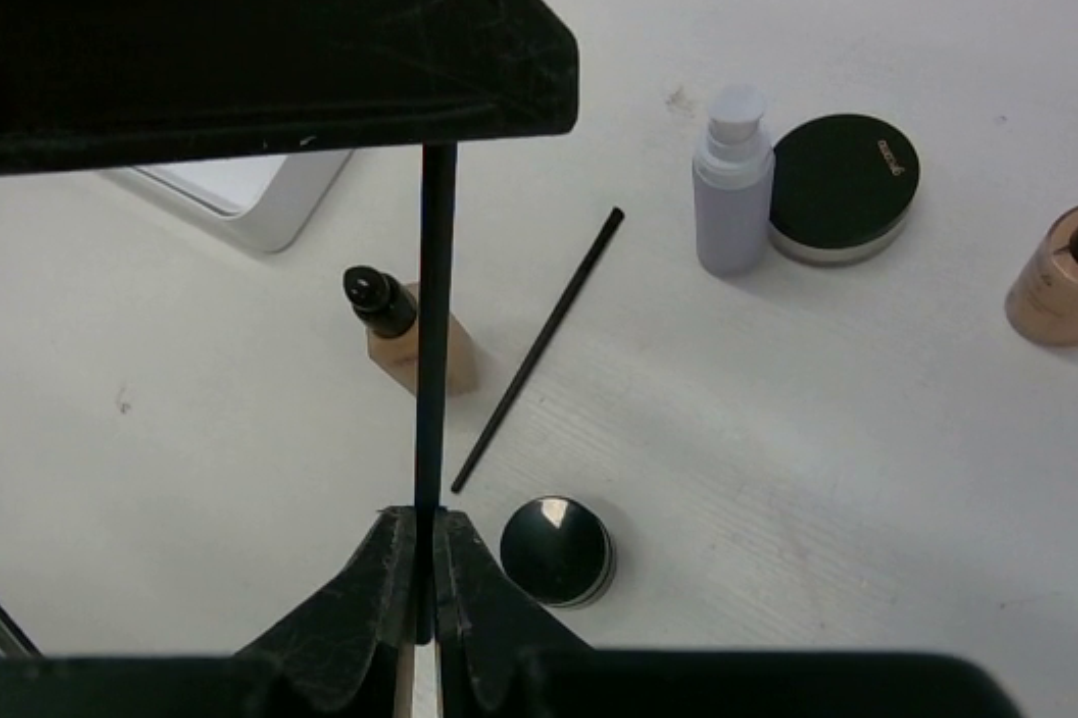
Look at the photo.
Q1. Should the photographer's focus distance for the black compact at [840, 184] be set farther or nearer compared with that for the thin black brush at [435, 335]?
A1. farther

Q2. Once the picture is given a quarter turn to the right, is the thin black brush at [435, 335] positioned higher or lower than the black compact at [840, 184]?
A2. higher

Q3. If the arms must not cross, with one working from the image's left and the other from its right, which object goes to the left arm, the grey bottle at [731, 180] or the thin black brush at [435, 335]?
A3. the thin black brush

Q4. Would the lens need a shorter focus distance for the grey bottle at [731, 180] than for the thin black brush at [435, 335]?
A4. no

